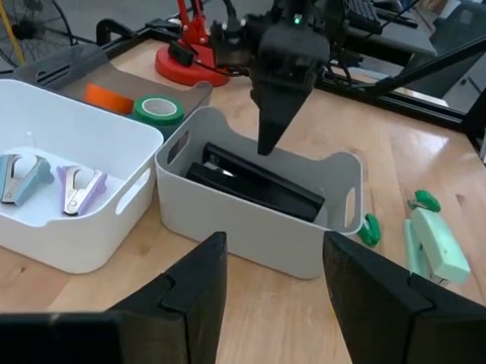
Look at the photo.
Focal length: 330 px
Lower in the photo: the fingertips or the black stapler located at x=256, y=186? The fingertips.
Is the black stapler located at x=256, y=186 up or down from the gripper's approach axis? down
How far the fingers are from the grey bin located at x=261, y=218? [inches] 6.8
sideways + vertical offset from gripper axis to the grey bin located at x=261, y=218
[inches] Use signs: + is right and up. 0.2, -2.7
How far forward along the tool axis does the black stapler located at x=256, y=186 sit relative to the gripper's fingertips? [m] 0.250
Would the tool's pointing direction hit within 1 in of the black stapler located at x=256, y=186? No.
